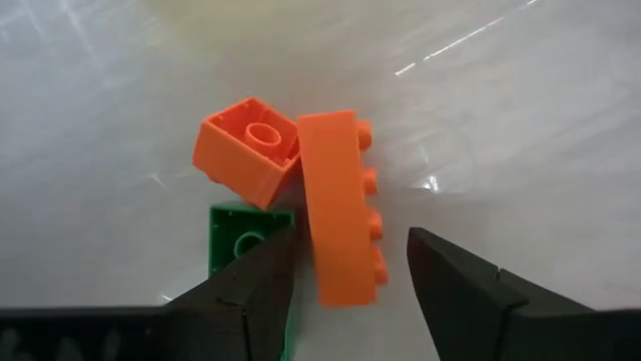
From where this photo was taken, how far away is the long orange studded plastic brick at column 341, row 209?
Looks like 0.105 metres.
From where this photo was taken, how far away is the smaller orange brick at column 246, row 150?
Looks like 0.105 metres.
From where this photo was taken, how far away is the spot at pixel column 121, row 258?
Looks like 0.145 metres.
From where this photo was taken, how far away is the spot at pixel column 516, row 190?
Looks like 0.131 metres.
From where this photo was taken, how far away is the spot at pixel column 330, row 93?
Looks like 0.134 metres.
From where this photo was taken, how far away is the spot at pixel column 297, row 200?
Looks like 0.136 metres.
